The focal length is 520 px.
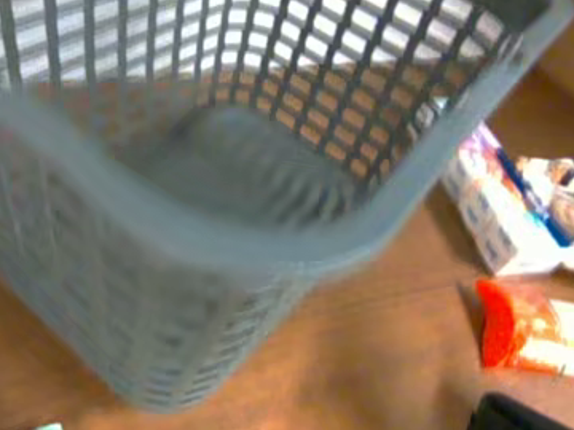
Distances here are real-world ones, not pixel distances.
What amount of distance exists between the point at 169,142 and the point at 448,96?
10.87 inches

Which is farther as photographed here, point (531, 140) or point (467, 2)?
point (531, 140)

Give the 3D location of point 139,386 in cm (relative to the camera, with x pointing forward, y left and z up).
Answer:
(32.3, 9.6, -11.2)

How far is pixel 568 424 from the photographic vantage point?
0.508 metres

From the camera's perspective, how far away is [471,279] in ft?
1.975

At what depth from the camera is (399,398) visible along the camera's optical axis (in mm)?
469

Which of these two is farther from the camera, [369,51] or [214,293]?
[369,51]

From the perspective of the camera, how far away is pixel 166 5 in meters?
0.462

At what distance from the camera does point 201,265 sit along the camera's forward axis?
0.497 ft

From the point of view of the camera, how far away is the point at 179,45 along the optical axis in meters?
0.503

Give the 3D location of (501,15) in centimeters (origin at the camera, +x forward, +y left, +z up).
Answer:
(41.8, -15.8, 14.9)

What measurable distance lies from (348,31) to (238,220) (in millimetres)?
216

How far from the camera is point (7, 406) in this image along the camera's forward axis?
1.161 ft

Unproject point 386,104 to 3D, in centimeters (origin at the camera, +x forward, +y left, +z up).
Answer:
(52.4, -9.4, 10.6)

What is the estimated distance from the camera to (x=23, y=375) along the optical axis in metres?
0.374

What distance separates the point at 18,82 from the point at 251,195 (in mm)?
253

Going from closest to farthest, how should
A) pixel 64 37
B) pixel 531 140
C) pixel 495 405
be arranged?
pixel 495 405 < pixel 64 37 < pixel 531 140

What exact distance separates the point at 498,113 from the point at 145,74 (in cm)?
61.3

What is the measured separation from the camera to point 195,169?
54.2 centimetres

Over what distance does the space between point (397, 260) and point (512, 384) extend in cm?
16.3

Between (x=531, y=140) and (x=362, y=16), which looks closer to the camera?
(x=362, y=16)

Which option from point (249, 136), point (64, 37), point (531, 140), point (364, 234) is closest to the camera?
point (364, 234)

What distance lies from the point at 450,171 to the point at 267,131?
248 millimetres
